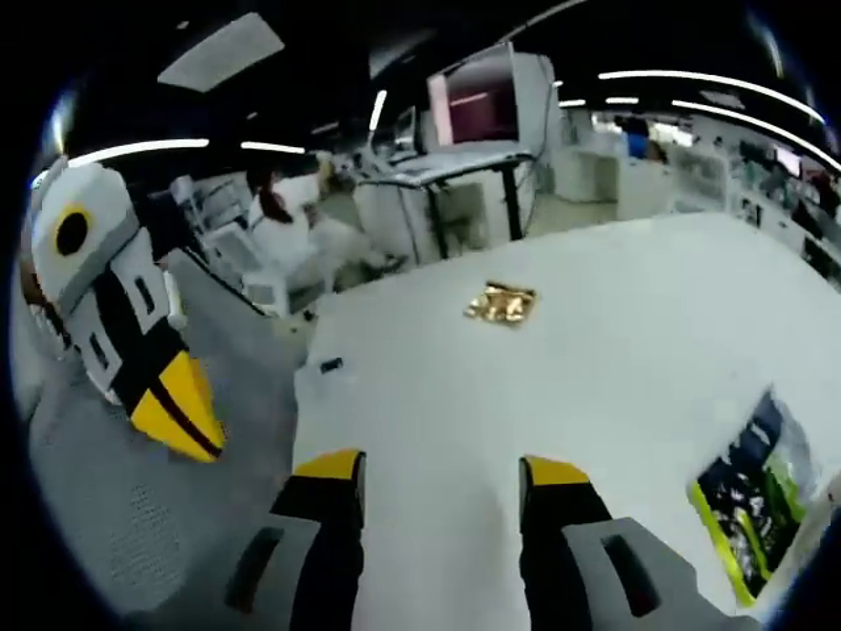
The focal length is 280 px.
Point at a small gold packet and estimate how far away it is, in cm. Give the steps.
Position in the image: (500, 305)
Edge pixels: (476, 298), (532, 309)
Span in pixels = √((532 - 476)² + (309 - 298)²) = 57 px
Actual span ≈ 6.2 cm
Depth = focal length · actual span / span in pixels = 280 · 6.2 / 57 = 30.5 cm
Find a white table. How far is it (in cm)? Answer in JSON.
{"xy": [618, 355], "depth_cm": 19.6}
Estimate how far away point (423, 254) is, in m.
1.764
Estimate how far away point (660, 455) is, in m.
0.121
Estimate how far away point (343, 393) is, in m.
0.226
